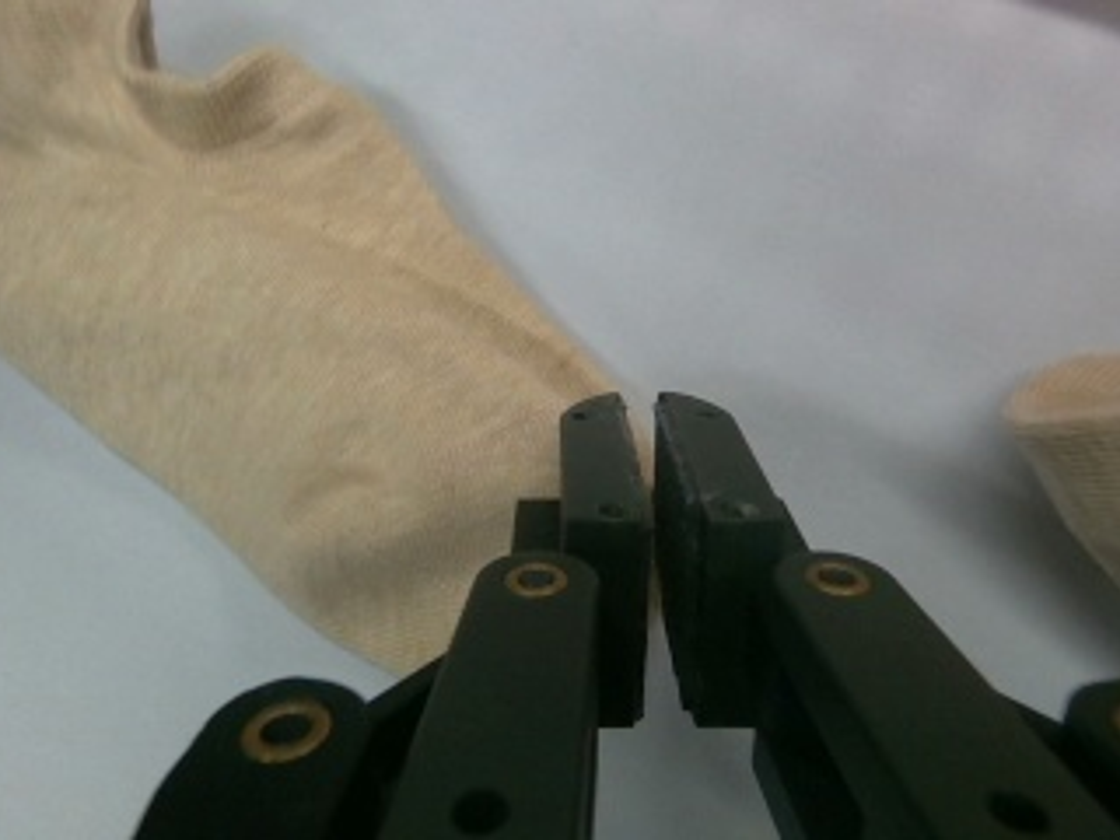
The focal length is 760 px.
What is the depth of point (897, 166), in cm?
12.7
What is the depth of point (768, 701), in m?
0.07
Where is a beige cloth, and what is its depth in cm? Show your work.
Location: (187, 236)
Edges: (80, 417), (356, 100)
Size in the image = √((356 − 80)² + (417 − 100)²) = 420 px
Real size ≈ 7.2 cm
Distance from the camera = focal length × real size / size in the image = 760 × 7.2 / 420 = 13.0 cm
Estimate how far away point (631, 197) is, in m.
0.14
